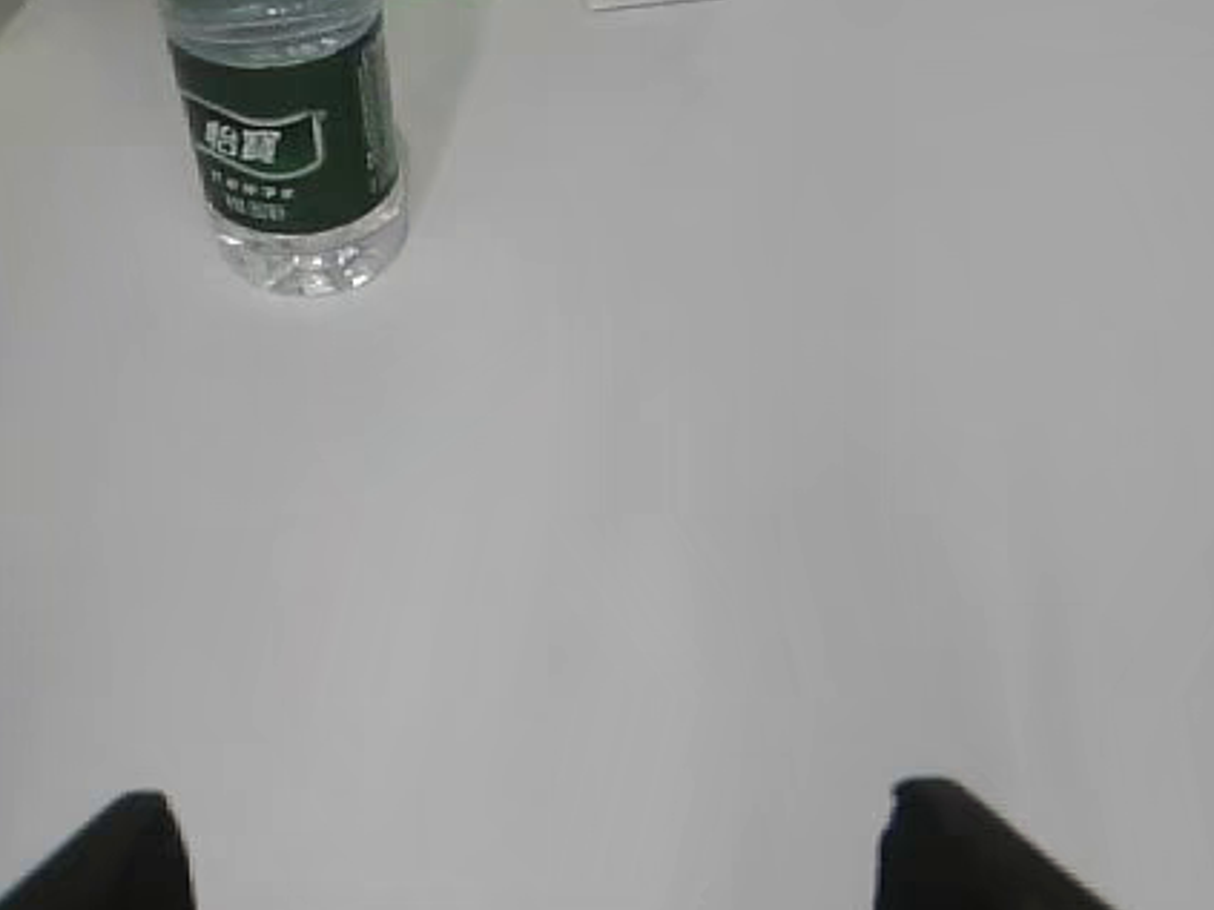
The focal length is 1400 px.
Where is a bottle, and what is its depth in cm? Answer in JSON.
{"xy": [276, 41], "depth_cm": 35.4}
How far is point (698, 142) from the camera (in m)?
0.457
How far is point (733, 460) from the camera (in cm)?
37.5
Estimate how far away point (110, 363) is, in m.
0.405
